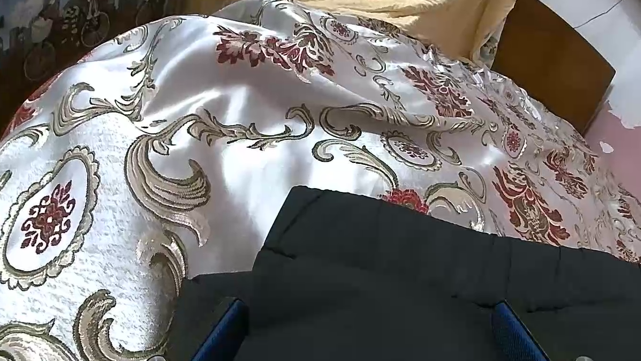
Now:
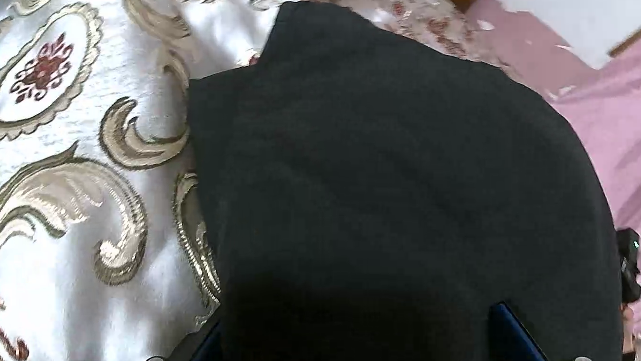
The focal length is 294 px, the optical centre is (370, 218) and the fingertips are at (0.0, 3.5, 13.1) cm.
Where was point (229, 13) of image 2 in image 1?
[276, 166]
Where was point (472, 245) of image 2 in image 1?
out of view
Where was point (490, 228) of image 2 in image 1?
out of view
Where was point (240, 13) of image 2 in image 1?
[292, 166]
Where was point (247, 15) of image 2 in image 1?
[299, 169]
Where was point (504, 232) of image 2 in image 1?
out of view
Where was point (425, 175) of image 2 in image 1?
out of view
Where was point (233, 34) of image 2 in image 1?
[271, 199]
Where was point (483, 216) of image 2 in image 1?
out of view
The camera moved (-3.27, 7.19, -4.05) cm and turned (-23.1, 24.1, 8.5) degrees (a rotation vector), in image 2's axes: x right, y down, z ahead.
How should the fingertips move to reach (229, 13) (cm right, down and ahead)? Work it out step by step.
Match in image 1: (276, 166)
Lens distortion: too large to triangulate
Depth by eye ≈ 16.8 cm
Right of the camera ≈ -11.0 cm
Down from the camera ≈ -16.0 cm
From the fingertips = (right, down, depth) - fingertips = (-11.0, -16.0, 16.8) - (0.0, 3.5, 13.1) = (-11.0, -19.5, 3.7) cm
Between the fingers? no
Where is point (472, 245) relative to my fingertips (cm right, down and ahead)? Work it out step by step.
Match in image 1: out of view, so can't triangulate
Depth by eye ≈ 11.1 cm
Right of the camera ≈ 4.0 cm
Down from the camera ≈ 1.0 cm
From the fingertips = (right, down, depth) - fingertips = (4.0, 1.0, 11.1) - (0.0, 3.5, 13.1) = (4.0, -2.5, -2.0) cm
Between the fingers? no
